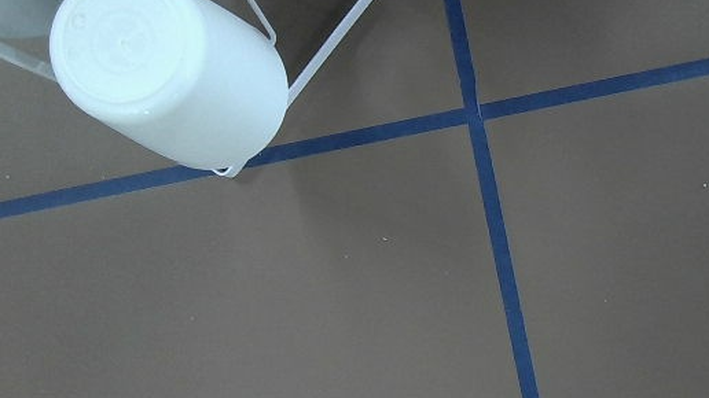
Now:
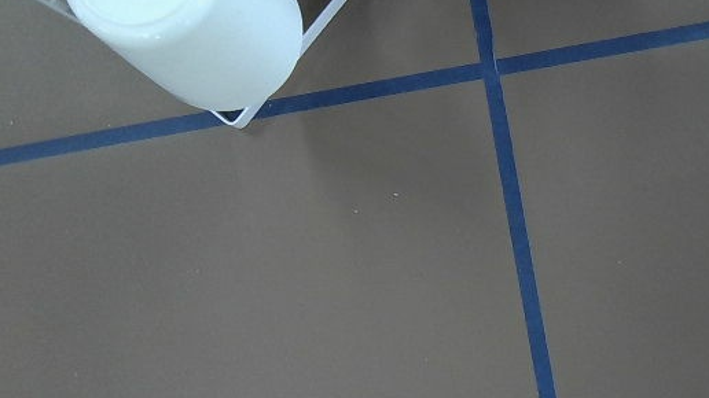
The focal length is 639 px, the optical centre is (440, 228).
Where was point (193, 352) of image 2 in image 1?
[188, 397]
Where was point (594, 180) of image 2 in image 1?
[578, 220]
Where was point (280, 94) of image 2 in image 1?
[270, 145]
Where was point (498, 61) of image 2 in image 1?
[481, 106]
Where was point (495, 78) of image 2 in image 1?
[479, 123]
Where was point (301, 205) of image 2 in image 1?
[292, 250]
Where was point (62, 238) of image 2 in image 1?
[58, 288]
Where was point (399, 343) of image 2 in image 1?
[391, 385]
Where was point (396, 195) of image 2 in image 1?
[385, 239]
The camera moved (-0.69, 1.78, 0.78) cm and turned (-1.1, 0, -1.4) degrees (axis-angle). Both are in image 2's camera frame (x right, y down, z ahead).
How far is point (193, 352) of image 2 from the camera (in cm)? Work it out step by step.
In image 1: (188, 397)
Lens distortion: small
With the camera's turn undone = (188, 397) rotated by (1.1, 0, 1.4) degrees = (185, 378)
Parallax in y = 378 - 352 = 26 px
Pixels from centre = 378 - 228 = 150 px
Depth = (focal length * move down - pixels from centre * move ahead) / parallax = (639 * 1.78 - 150 * 0.78) / 26 = (1137.42 - 117) / 26 = 1020.42 / 26 = 39.2 cm
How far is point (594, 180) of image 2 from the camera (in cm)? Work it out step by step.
In image 1: (578, 220)
Lens distortion: small
With the camera's turn undone = (578, 220) rotated by (1.1, 0, 1.4) degrees = (578, 211)
Parallax in y = 211 - 180 = 31 px
Pixels from centre = 211 - 228 = -17 px
Depth = (focal length * move down - pixels from centre * move ahead) / parallax = (639 * 1.78 - (-17) * 0.78) / 31 = (1137.42 - (-13.26)) / 31 = 1150.68 / 31 = 37.1 cm
